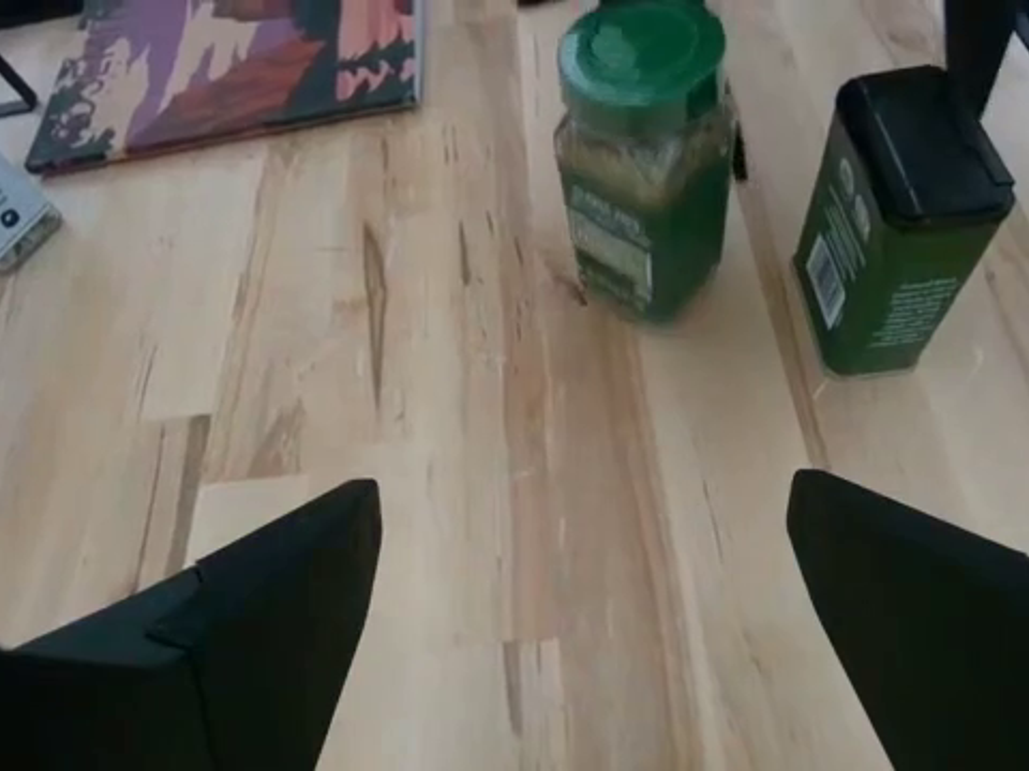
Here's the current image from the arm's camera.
(1) Suppose a caption reads 'the green-lidded jar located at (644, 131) appears on the right side of the black lid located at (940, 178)'. Is the caption in error?
Solution: yes
(2) To keep the green-lidded jar from colliding with the black lid, which sideways direction in the image should it not be moved, left or right?
Solution: right
